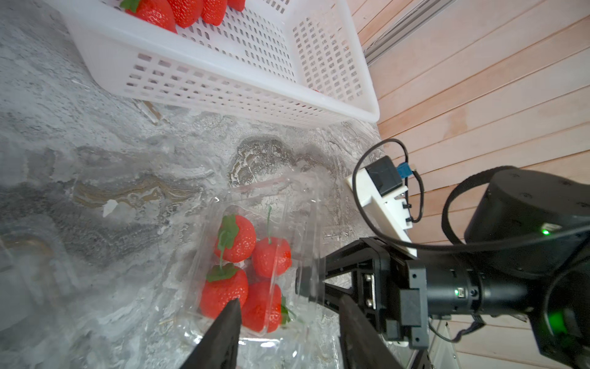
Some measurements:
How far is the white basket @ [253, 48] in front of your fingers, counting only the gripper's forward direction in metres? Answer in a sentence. The gripper's remaining advance to be level with the white basket @ [253, 48] is 0.285 metres.
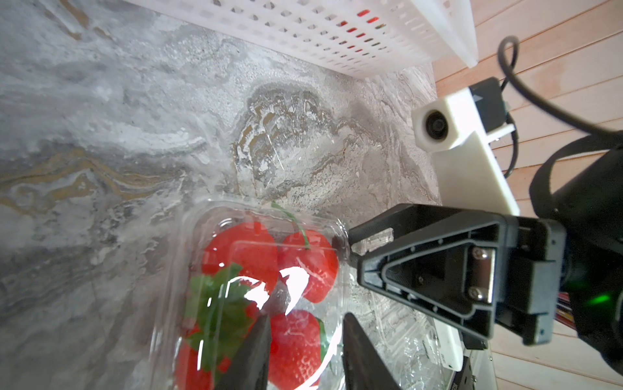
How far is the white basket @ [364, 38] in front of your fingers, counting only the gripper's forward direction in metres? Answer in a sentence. The gripper's remaining advance to be level with the white basket @ [364, 38] is 0.117 metres.
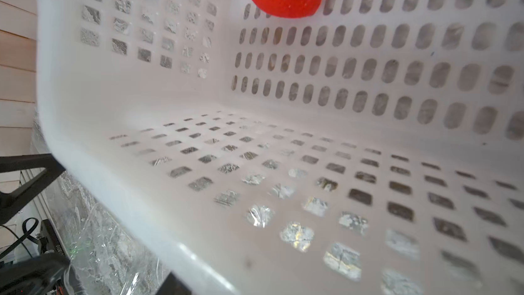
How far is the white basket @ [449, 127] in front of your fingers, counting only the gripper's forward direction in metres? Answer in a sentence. The gripper's remaining advance to be level with the white basket @ [449, 127] is 0.031 metres.
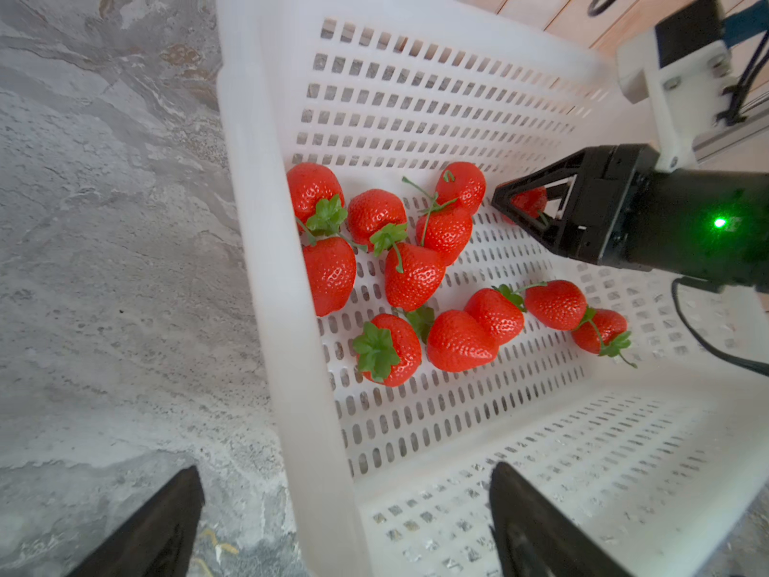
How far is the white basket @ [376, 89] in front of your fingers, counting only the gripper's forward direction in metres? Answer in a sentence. The gripper's remaining advance to be level with the white basket @ [376, 89] is 0.143 metres.
